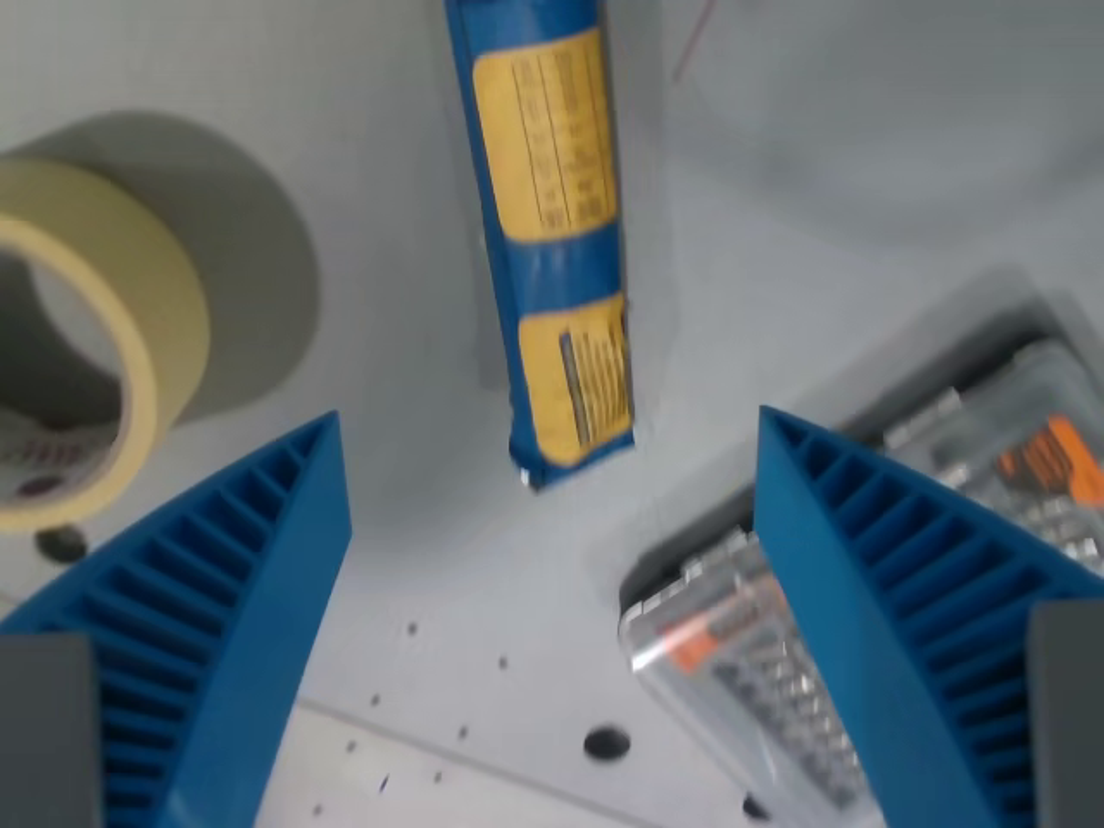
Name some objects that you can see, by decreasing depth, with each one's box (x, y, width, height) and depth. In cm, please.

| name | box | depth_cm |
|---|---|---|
| clear plastic case | [621, 342, 483, 486] | 35.9 |
| masking tape roll | [0, 159, 210, 372] | 28.7 |
| blue plastic wrapped package | [445, 0, 188, 488] | 26.6 |

